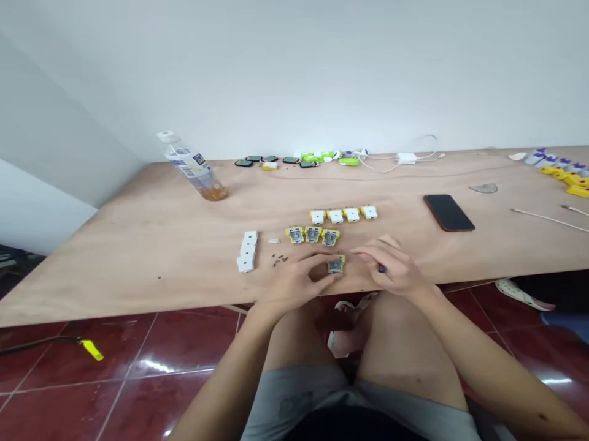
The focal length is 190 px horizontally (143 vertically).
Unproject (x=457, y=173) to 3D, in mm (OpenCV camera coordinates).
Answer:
(522, -202, 525)

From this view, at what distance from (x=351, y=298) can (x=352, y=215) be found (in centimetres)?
80.1

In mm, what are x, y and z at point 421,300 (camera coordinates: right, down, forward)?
(191, 162, 262)

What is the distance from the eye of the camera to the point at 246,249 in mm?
418

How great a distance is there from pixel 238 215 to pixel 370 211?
1.057ft

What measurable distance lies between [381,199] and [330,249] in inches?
9.13

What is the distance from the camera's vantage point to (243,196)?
556 millimetres

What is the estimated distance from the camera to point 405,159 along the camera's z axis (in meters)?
0.59

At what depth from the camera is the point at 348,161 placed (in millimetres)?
619

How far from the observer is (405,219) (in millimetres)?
419

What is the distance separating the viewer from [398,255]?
0.855ft

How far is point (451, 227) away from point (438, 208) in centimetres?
7.5

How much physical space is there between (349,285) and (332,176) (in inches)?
16.21

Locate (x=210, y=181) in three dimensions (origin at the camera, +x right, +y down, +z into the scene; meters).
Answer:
(-0.192, -0.122, 0.504)

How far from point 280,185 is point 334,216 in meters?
0.22

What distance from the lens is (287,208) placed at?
50.0 centimetres

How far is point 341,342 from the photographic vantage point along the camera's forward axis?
32.09 inches

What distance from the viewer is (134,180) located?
0.66 m
